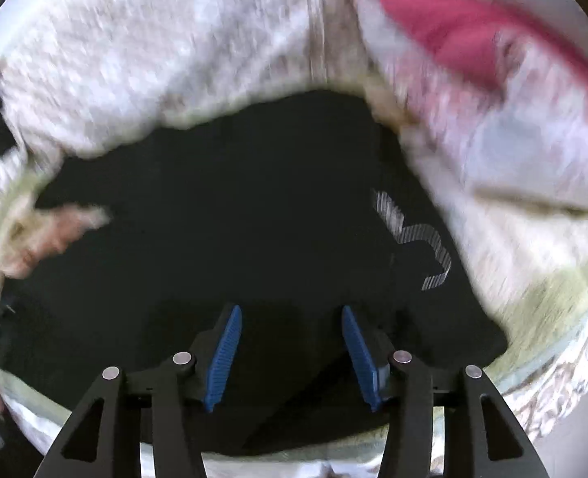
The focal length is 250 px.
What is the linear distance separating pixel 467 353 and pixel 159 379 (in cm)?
14.7

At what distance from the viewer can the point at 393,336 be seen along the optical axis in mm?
113

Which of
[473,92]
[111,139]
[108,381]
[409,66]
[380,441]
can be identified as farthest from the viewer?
[111,139]

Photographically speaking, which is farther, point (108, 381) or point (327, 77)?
point (327, 77)

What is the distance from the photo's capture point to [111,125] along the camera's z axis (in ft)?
1.255

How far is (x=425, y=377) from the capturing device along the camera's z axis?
0.199 feet

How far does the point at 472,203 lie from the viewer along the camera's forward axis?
0.173m

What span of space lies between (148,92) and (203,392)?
0.508m

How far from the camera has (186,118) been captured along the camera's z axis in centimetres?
37.2

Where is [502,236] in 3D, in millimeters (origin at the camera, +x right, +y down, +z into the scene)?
(159, -3, 142)

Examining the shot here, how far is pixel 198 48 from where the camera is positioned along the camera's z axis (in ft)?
1.044

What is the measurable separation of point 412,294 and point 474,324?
0.164 ft

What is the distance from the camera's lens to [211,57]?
338mm

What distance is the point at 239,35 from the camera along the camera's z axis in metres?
0.324

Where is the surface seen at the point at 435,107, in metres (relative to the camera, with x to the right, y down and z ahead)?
(0.157, -0.147, 0.217)

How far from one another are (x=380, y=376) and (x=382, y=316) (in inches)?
2.25

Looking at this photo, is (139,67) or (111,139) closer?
(139,67)
